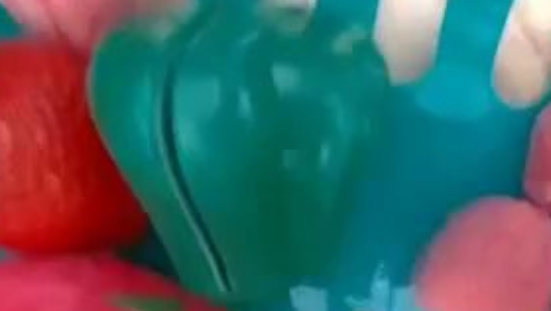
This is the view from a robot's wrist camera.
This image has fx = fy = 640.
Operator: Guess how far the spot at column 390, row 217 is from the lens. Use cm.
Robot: 14.2 cm
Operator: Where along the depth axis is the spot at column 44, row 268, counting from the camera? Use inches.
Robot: 4.9 in
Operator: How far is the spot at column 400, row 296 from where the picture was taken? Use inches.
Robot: 5.6 in
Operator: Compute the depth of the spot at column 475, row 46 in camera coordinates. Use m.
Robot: 0.133 m
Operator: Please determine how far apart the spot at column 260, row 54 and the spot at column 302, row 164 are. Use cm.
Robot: 1.9 cm
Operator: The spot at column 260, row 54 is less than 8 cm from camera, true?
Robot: no
